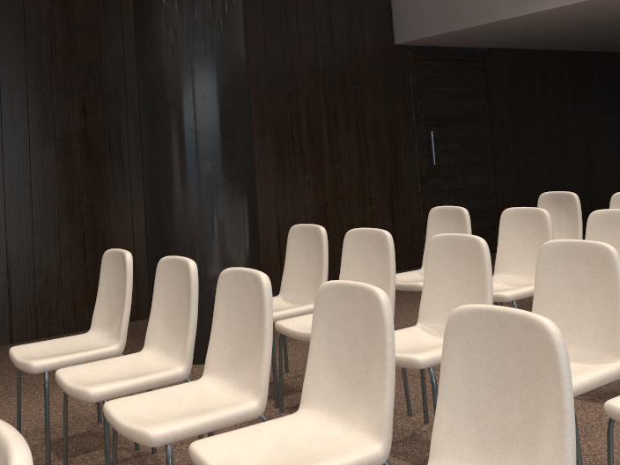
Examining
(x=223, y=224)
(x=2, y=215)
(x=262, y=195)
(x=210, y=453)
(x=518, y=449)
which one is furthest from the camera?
(x=262, y=195)

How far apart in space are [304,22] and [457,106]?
2355 mm

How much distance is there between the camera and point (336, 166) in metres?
7.98

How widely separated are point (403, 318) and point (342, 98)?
2.72 metres

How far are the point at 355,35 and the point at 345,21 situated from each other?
19cm

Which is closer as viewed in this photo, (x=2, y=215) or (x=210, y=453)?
(x=210, y=453)

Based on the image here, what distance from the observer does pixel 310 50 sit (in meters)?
7.72

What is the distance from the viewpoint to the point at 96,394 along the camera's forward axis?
3046 millimetres

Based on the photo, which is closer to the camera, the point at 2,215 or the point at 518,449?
the point at 518,449

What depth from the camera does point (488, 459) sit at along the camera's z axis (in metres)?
2.06

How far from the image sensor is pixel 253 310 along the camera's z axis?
2.96m

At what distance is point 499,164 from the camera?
947 centimetres

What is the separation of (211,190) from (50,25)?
2.29 meters

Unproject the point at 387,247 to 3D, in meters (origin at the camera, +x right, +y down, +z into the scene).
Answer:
(0.39, 0.07, 4.05)

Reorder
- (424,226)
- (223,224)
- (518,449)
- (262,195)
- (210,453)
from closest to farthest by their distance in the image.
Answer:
(518,449), (210,453), (223,224), (262,195), (424,226)

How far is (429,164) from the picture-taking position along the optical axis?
880 centimetres

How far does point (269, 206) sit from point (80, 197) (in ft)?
6.22

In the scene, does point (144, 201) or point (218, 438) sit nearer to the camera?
point (218, 438)

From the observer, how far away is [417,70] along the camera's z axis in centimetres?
866

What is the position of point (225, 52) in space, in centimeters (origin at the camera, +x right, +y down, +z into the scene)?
(-57, -121, 512)

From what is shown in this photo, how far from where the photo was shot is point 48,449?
3524 mm

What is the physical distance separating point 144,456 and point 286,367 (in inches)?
53.9

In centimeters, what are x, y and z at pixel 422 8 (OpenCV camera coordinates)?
(120, -236, 801)
